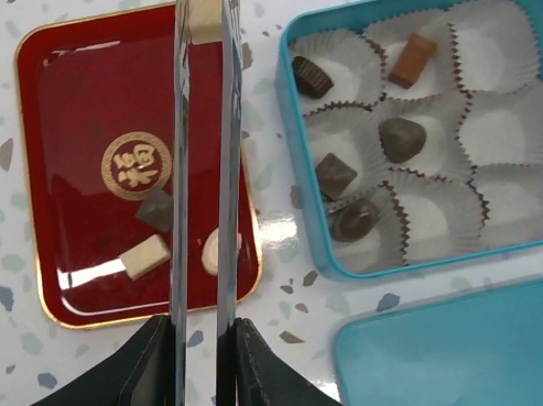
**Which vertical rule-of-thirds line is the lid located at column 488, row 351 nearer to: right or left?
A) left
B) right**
B)

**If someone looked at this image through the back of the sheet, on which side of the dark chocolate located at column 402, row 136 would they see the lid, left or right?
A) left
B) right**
A)

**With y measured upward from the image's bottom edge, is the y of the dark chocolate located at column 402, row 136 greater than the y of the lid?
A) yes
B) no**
A)

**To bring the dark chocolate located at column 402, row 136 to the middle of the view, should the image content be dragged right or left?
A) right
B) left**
B)

